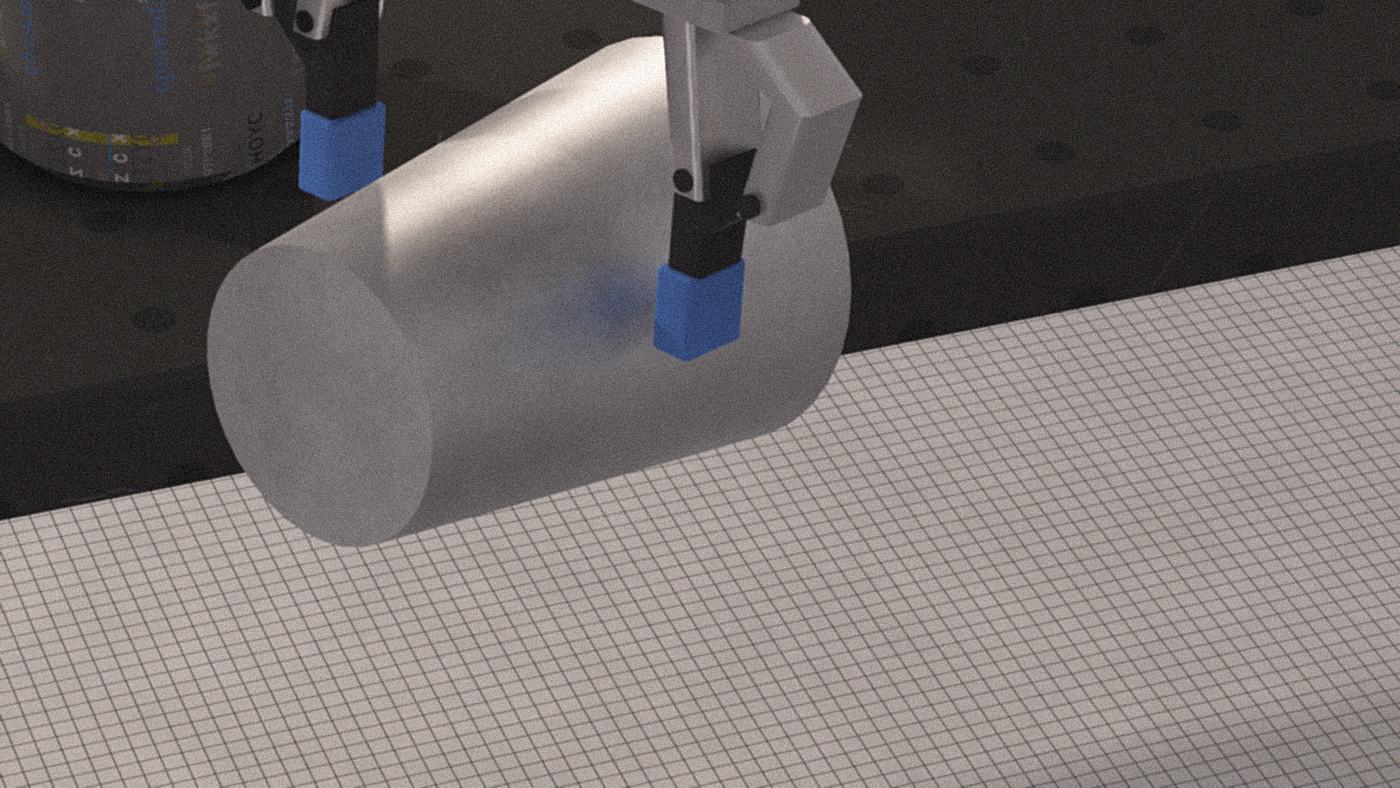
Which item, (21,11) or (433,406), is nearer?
(433,406)

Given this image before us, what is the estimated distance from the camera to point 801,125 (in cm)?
83.7

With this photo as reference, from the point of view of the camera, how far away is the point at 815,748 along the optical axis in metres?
2.374

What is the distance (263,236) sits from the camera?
1.066m

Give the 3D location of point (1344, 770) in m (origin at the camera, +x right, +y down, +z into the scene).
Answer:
(0.317, 0.185, 2.365)

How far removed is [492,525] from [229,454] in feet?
4.903

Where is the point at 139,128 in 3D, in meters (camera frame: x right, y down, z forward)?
(-0.124, -0.059, 1.065)

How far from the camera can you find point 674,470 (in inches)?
101.32

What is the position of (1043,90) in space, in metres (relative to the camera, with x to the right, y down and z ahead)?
(0.080, -0.071, 1.124)

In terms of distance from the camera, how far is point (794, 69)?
84.0 cm

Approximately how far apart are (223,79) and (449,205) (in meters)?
0.197

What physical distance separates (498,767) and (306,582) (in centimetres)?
18.5

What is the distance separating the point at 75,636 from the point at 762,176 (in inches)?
64.51

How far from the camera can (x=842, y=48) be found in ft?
3.738

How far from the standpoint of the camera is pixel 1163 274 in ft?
3.616

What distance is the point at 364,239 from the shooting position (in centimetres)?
86.9

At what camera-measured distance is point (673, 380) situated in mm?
898

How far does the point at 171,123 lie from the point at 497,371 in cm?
22.1

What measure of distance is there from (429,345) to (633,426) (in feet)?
0.181

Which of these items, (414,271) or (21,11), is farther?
(21,11)
